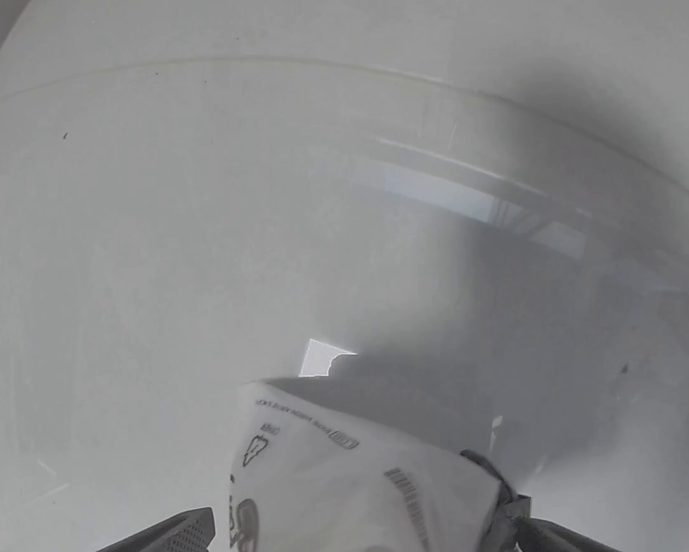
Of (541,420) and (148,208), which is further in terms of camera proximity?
(148,208)

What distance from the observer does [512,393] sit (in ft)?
0.377

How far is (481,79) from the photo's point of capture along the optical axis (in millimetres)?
137

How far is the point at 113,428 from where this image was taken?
0.154 meters

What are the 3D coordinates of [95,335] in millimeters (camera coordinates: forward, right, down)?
(164, -147, 27)

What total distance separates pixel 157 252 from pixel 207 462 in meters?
0.110

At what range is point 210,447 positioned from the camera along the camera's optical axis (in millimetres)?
138

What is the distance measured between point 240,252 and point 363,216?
0.188 ft

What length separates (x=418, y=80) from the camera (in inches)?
5.62

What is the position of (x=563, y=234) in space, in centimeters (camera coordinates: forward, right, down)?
(12.0, 8.9, -2.1)

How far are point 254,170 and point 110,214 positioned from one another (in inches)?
3.74

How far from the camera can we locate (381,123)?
14.4cm

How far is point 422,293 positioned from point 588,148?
0.101 meters

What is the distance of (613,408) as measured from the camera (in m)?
0.104

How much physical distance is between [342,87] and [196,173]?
0.081 meters

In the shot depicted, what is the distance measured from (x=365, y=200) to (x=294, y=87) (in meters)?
0.072

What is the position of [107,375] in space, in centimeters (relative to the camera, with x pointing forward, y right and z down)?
(15.9, -13.8, 5.0)

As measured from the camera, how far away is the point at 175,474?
14.0cm

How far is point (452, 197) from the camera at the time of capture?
13.2 centimetres

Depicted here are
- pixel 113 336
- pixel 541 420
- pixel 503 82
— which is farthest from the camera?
pixel 113 336

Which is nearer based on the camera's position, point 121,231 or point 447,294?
point 447,294

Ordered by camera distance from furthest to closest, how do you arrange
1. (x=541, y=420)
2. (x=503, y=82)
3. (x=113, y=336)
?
(x=113, y=336) → (x=503, y=82) → (x=541, y=420)

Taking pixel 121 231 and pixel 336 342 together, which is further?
pixel 121 231
